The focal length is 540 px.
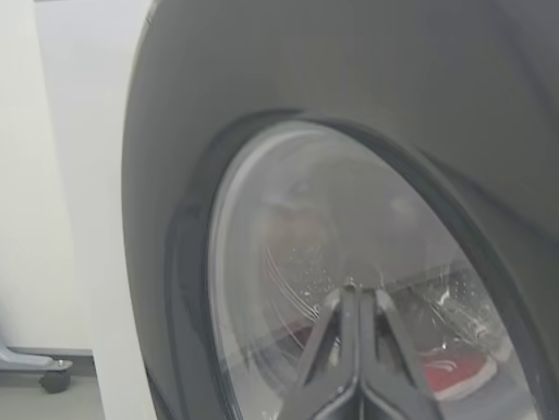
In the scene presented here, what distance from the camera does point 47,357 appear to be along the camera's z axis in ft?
3.279

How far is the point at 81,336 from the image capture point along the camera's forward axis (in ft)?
3.226

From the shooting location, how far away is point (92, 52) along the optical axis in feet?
1.252

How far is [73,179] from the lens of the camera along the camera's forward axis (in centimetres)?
41.3

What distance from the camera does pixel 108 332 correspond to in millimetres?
442

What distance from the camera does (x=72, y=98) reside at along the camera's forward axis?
1.285 ft

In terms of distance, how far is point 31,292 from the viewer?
97.8cm

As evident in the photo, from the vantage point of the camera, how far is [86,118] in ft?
1.295

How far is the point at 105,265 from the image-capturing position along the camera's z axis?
42.8cm

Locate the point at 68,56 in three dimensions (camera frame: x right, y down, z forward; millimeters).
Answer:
(-143, -106, 385)
